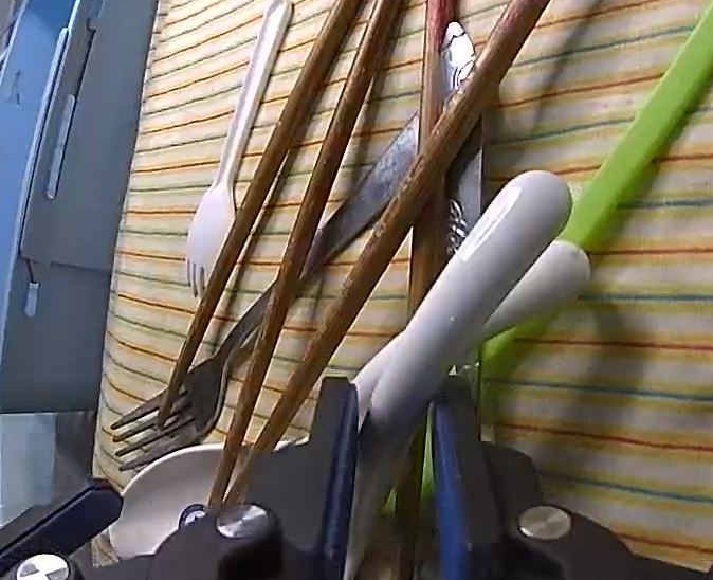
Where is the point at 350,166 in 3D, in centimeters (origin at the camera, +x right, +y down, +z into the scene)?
(-0.2, -3.5, 18.5)

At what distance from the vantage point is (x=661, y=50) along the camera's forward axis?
0.117 m

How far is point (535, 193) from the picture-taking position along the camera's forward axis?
103mm

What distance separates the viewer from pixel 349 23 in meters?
0.192

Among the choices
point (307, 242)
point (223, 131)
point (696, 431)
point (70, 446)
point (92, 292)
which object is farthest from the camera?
point (70, 446)

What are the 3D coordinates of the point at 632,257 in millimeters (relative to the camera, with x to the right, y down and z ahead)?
(53, -6, 118)

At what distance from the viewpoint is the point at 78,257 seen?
0.946 ft

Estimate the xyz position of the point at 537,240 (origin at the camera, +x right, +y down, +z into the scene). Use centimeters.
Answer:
(3.0, -0.8, 10.4)

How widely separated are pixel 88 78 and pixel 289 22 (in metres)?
0.122

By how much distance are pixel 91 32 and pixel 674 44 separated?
266mm

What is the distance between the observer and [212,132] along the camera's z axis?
9.67 inches

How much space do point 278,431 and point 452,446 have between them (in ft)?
0.264

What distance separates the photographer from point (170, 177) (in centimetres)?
26.3

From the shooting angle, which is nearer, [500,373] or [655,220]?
[655,220]

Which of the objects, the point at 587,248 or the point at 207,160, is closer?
the point at 587,248

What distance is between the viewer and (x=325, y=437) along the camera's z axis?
10.8 centimetres

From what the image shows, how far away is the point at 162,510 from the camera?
212 mm

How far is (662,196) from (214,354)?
15.6 cm

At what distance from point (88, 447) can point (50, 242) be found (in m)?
0.135

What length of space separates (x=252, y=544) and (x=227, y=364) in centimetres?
13.4

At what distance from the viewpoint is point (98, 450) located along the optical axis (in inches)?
10.62

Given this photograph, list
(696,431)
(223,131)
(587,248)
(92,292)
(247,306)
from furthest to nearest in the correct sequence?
(92,292)
(223,131)
(247,306)
(587,248)
(696,431)

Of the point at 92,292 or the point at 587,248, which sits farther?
the point at 92,292
